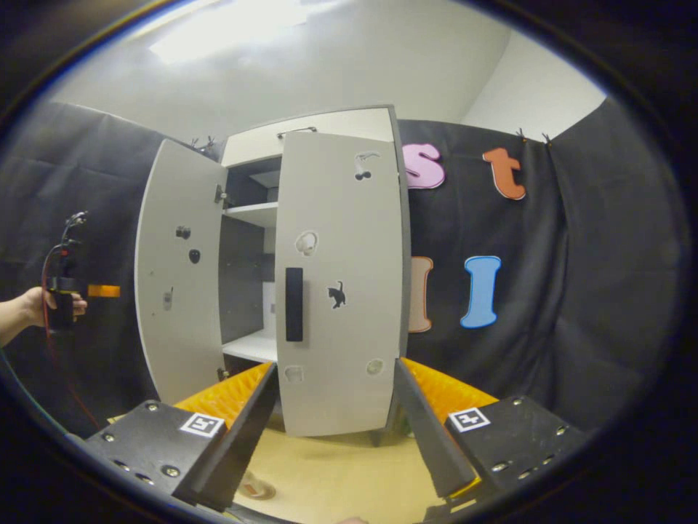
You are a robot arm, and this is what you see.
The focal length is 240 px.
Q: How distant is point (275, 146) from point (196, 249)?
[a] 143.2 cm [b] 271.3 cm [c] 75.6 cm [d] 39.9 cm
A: [d] 39.9 cm
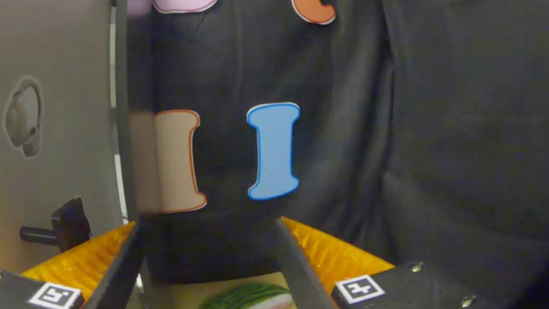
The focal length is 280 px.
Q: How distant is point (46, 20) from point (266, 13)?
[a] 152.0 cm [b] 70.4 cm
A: [b] 70.4 cm
